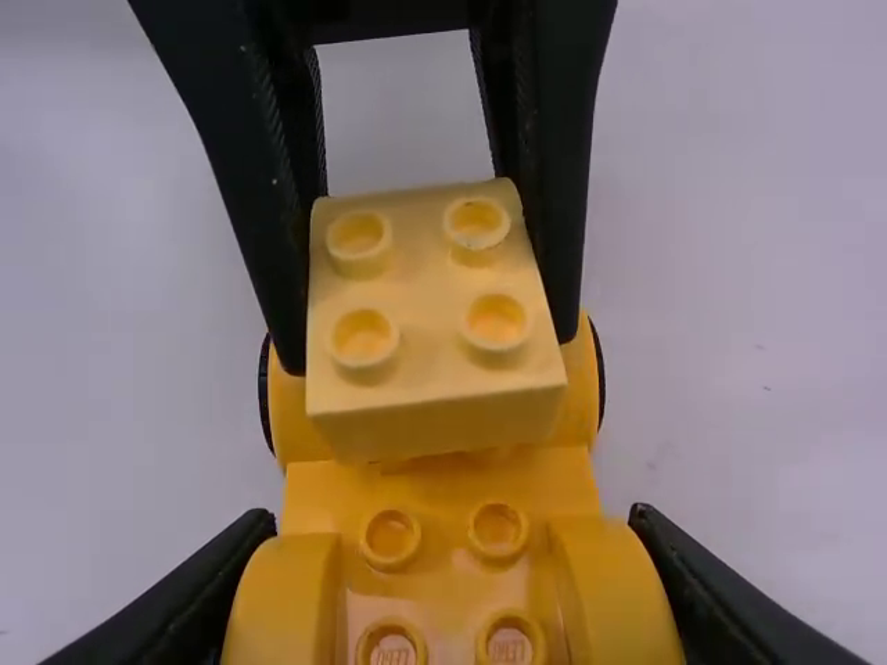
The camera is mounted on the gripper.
The real-world width of the pale block at pixel x=431, y=312 is close to 32 millimetres.
The pale block at pixel x=431, y=312 sits 74 millimetres from the camera.
